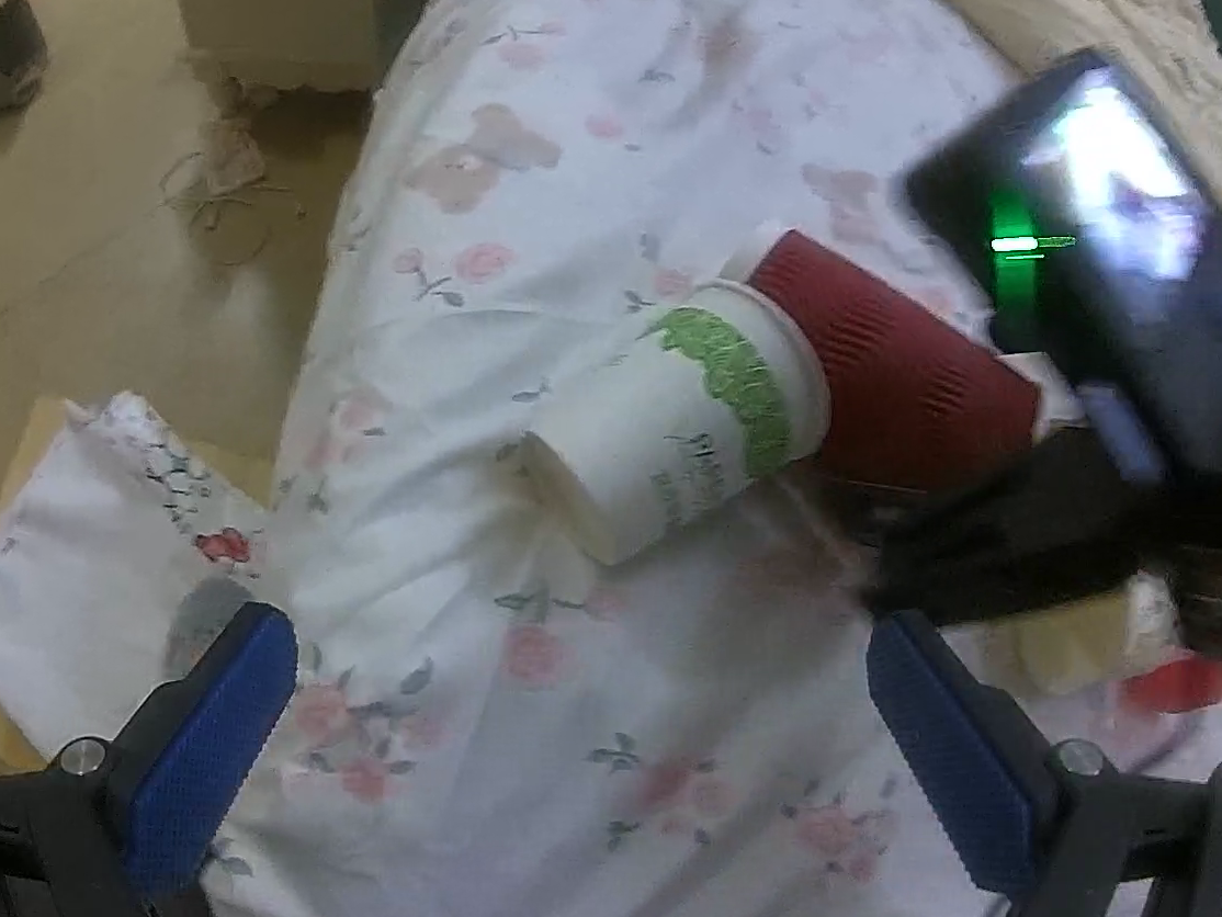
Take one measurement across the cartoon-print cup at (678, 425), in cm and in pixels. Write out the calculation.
Real size ≈ 5.6 cm
Endpoints: (624, 350), (729, 497)
Size in the image = sqrt((729 - 624)^2 + (497 - 350)^2) = 181 px
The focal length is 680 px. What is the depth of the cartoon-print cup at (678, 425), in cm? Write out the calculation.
Distance = focal length * real size / size in the image = 680 * 5.6 / 181 = 21.0 cm
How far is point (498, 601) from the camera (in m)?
0.20
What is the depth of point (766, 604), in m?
0.23
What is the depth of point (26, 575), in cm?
44.8
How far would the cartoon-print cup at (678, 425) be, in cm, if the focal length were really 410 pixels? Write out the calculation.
Distance = focal length * real size / size in the image = 410 * 5.6 / 181 = 12.7 cm
